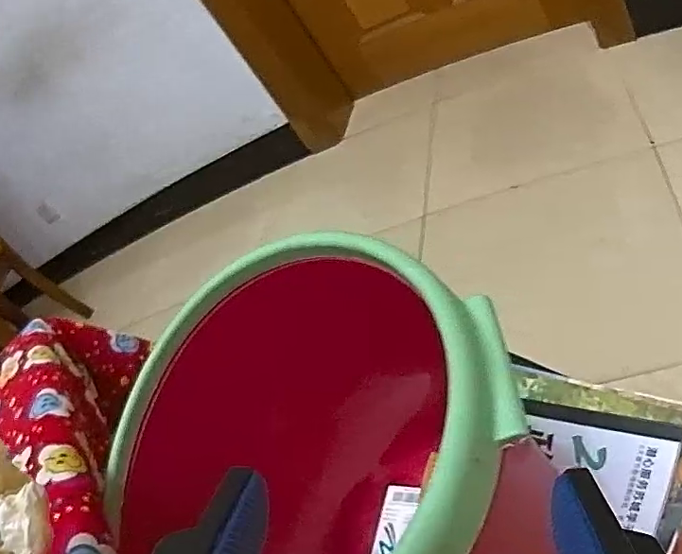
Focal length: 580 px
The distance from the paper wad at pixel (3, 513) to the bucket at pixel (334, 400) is 10.4 inches.
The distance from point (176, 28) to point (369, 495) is 57.7 inches.
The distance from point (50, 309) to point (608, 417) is 91.2 inches.
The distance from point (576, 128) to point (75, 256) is 77.7 inches.
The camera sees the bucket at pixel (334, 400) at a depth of 16.2 inches.
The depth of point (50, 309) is 88.1 inches.
